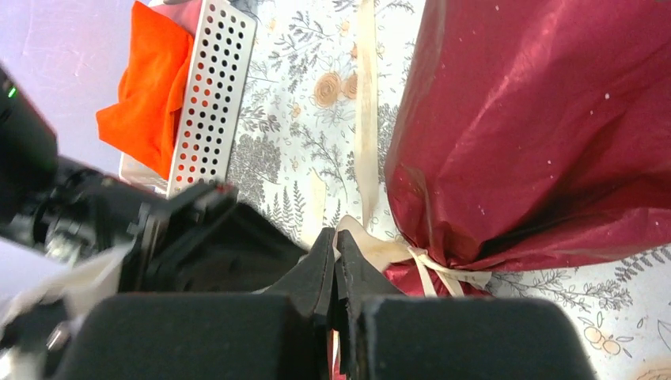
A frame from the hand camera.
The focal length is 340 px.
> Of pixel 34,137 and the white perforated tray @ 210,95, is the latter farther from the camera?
Yep.
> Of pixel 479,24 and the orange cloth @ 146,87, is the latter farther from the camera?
Yep.
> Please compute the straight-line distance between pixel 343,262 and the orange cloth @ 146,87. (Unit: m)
0.46
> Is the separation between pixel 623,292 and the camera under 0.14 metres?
Nope.
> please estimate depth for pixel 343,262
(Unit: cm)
10
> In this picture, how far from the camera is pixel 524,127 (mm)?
167
